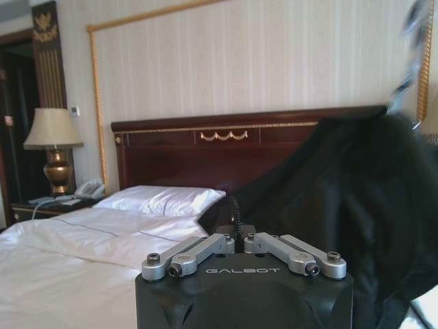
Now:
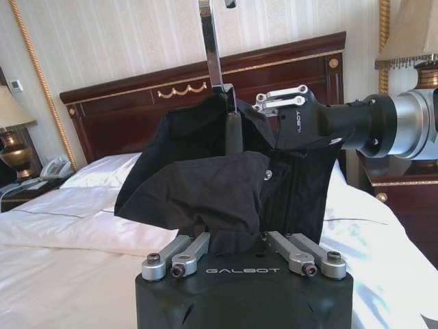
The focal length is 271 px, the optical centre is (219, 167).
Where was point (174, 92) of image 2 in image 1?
[216, 136]
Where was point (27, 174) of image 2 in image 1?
[62, 190]
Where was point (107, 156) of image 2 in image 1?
[140, 185]
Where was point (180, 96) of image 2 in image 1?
[221, 141]
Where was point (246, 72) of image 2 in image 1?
[286, 128]
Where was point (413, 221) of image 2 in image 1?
out of view
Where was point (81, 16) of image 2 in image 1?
[146, 62]
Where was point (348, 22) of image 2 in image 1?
[387, 97]
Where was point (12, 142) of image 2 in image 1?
[58, 159]
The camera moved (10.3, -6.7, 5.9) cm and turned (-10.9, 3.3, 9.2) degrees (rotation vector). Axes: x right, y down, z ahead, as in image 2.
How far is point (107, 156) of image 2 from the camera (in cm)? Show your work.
Same point in image 1: (140, 185)
Lens distortion: small
Corrected for the turn = (140, 185) rotated by (10.9, -3.3, -9.2) degrees = (123, 147)
Shift in x = 123 - 107 = 16 px
Pixels from centre = 123 - 219 = -96 px
Depth = (focal length · move right - pixels from centre · move ahead) / shift = (271 · 10.3 - (-96) · 5.9) / 16 = (2791.3 - (-566.4)) / 16 = 3357.7 / 16 = 209.9 cm
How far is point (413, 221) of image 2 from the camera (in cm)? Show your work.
Same point in image 1: out of view, so can't triangulate
Depth by eye ≈ 114.9 cm
